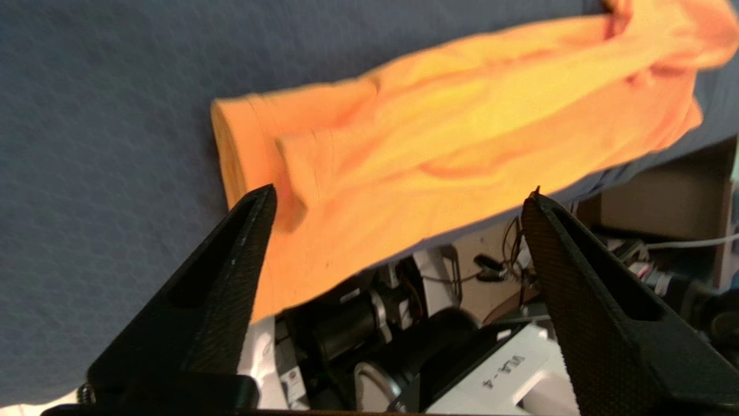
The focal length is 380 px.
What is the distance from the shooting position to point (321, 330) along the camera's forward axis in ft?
2.143

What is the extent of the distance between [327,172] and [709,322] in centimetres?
56.1

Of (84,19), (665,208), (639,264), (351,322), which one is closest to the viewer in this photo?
(84,19)

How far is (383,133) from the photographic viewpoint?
0.199 metres

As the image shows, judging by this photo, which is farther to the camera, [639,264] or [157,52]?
[639,264]

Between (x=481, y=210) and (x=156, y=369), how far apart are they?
28.4cm

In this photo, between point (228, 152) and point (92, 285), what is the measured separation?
86 millimetres

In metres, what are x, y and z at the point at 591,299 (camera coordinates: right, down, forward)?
(0.049, 0.019, 0.082)

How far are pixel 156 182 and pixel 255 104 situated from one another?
0.057 metres

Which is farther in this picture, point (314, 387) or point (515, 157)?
point (314, 387)

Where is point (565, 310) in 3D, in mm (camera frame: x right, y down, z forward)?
(49, 24, 94)

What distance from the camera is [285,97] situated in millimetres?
170

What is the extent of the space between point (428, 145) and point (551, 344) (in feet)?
1.050

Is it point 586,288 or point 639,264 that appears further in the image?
point 639,264

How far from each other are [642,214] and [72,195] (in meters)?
1.432

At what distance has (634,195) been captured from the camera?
3.903ft

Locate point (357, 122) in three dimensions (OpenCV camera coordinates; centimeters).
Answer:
(-0.5, -4.4, 18.3)

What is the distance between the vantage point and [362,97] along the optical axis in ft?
0.643

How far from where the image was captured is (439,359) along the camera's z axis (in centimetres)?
43.4

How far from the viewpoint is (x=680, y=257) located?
1.117 m

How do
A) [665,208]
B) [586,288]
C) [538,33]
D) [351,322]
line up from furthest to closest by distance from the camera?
[665,208]
[351,322]
[538,33]
[586,288]

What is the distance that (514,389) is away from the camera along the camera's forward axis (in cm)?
37.4

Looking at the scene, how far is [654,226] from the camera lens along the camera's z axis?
1164 millimetres
